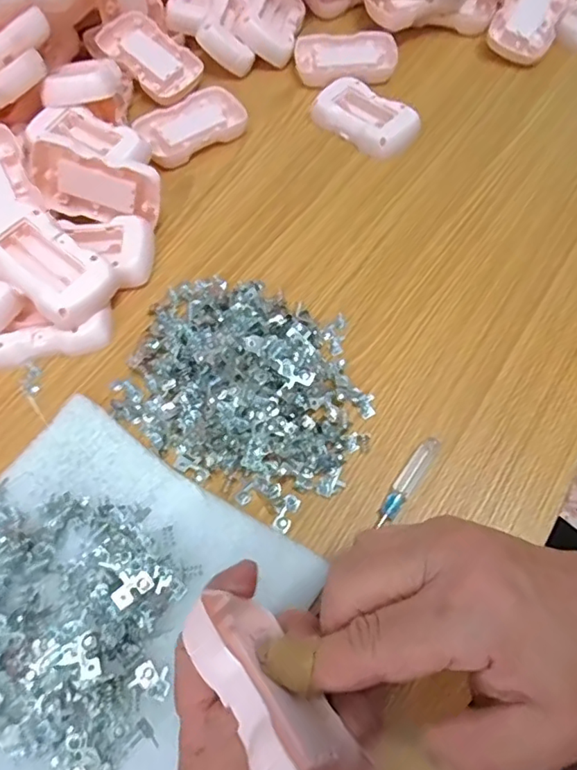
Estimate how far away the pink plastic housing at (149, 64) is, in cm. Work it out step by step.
Edges: (112, 19), (189, 92)
Real size ≈ 9.2 cm
Size in pixels = √((189 − 112)² + (92 − 19)²) = 106 px
Focal length ≈ 550 px
Distance = focal length × real size ÷ size in pixels = 550 × 9.2 ÷ 106 = 47.7 cm
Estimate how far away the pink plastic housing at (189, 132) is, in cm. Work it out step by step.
Edges: (151, 158), (246, 111)
Real size ≈ 8.7 cm
Size in pixels = √((246 − 151)² + (158 − 111)²) = 106 px
Distance = focal length × real size ÷ size in pixels = 550 × 8.7 ÷ 106 = 45.1 cm
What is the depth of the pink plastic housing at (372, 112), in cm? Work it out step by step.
Edges: (319, 93), (412, 141)
Real size ≈ 8.5 cm
Size in pixels = √((412 − 319)² + (141 − 93)²) = 105 px
Distance = focal length × real size ÷ size in pixels = 550 × 8.5 ÷ 105 = 44.5 cm
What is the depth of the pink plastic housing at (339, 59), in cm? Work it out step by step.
Edges: (294, 62), (398, 56)
Real size ≈ 9.1 cm
Size in pixels = √((398 − 294)² + (62 − 56)²) = 104 px
Distance = focal length × real size ÷ size in pixels = 550 × 9.1 ÷ 104 = 48.1 cm
